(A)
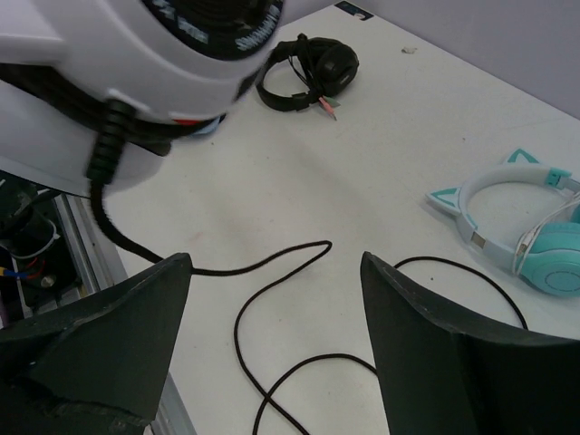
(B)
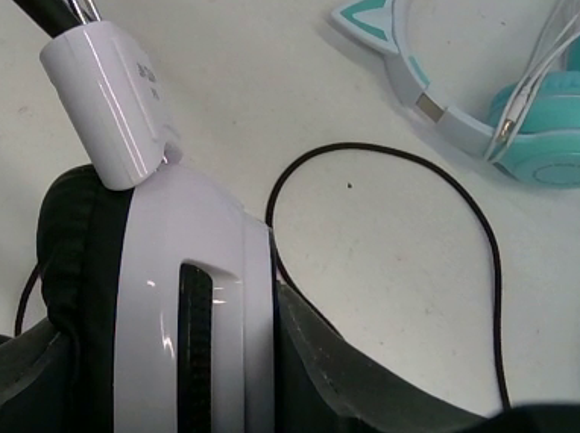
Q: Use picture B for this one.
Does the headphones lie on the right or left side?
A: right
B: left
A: A
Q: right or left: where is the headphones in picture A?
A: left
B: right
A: B
